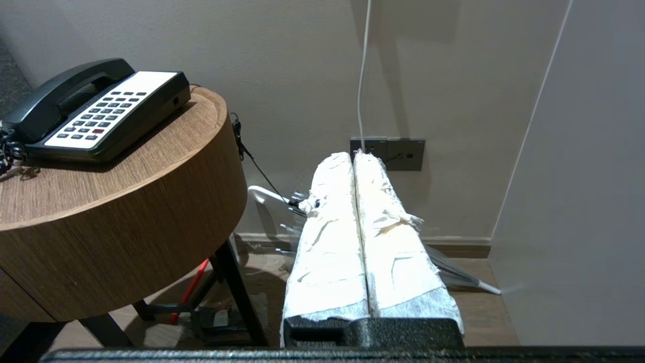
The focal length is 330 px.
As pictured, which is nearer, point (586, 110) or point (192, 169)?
point (192, 169)

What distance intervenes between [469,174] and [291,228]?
0.470 meters

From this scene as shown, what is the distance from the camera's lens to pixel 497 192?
821 millimetres

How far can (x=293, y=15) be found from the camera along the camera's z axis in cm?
60.1

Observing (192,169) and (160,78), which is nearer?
(192,169)

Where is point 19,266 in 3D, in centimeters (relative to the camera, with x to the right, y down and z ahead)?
(-30.4, 8.5, 32.4)

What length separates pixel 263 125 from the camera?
2.458 feet

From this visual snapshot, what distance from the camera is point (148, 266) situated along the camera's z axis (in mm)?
393

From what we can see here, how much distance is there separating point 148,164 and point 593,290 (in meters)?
0.678

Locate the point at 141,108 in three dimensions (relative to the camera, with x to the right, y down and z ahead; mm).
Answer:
(-250, -102, 445)

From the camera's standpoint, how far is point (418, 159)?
0.775 metres

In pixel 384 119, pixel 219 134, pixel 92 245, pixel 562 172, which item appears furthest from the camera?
pixel 384 119

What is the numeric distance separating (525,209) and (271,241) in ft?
2.242

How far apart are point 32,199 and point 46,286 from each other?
0.315 ft

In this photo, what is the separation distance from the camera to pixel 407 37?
610 mm

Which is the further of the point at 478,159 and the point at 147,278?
the point at 478,159

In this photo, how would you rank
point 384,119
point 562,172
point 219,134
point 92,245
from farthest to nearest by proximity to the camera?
point 384,119, point 562,172, point 219,134, point 92,245

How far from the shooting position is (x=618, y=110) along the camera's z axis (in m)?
0.456

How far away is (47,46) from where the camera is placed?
663mm

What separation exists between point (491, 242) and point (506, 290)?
147 mm

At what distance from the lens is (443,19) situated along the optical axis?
1.927 ft

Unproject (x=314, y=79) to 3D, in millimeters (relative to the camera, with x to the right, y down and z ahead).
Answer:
(-18, -212, 674)

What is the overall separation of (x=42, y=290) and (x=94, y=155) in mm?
156
